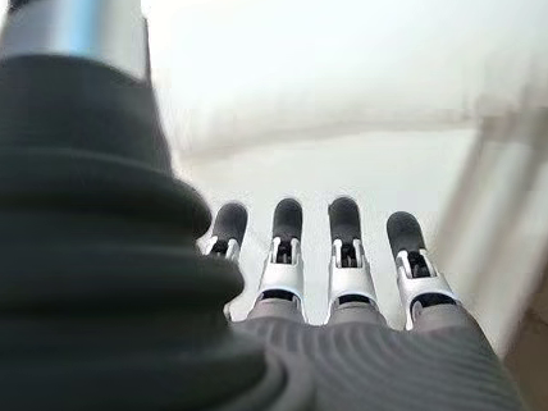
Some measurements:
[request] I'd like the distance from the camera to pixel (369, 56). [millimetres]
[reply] around 438 millimetres
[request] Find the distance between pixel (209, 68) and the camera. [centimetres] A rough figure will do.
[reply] around 78 centimetres
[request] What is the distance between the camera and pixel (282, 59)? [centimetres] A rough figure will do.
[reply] around 57 centimetres
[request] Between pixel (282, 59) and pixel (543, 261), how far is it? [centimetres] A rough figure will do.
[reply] around 41 centimetres
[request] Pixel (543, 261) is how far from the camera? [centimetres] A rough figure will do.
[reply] around 46 centimetres
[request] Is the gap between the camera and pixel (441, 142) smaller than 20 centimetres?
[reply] no
